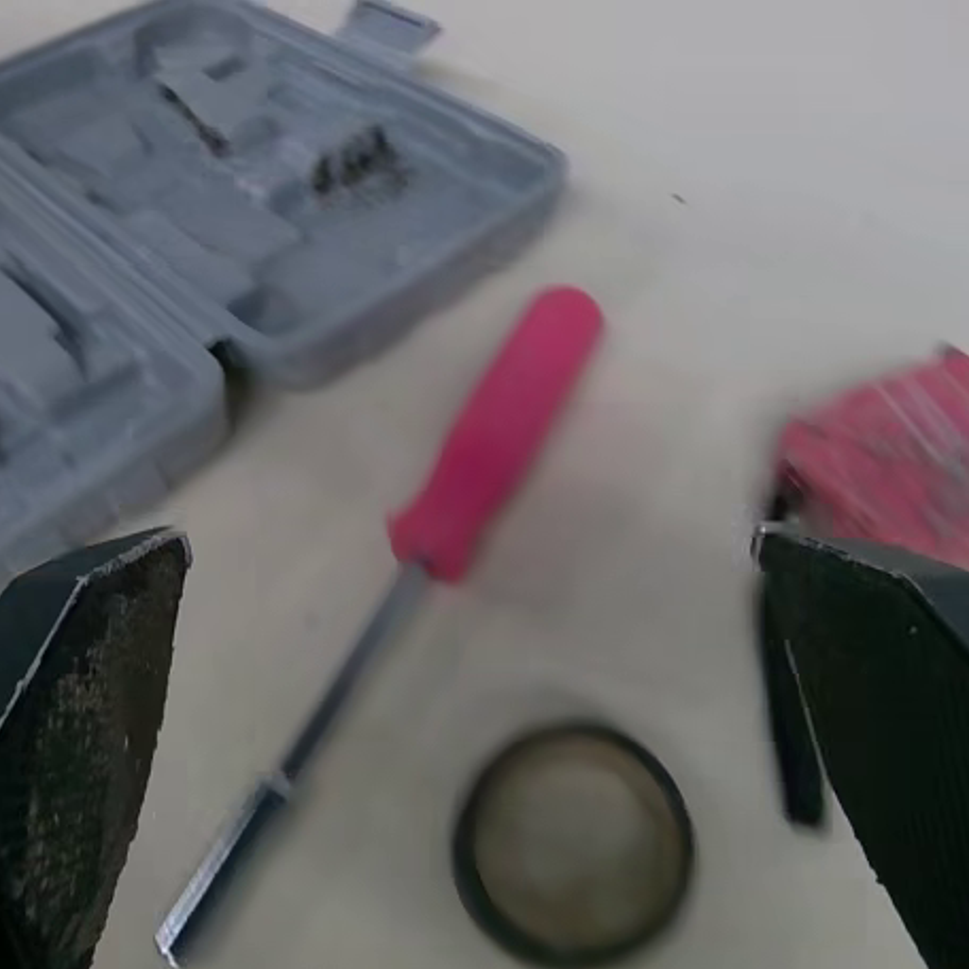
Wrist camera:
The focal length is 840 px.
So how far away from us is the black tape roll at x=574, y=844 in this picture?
The black tape roll at x=574, y=844 sits about 15.7 centimeters away.

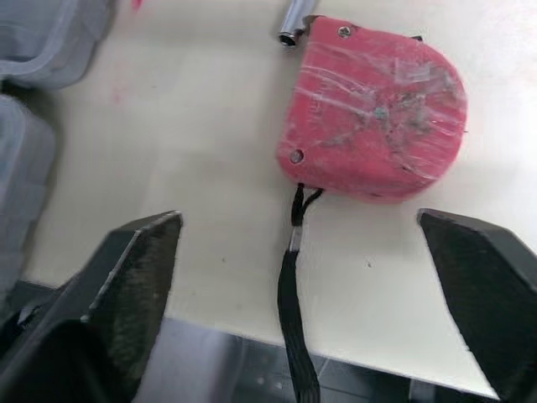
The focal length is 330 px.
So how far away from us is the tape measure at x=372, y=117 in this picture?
The tape measure at x=372, y=117 sits about 10.7 centimeters away.

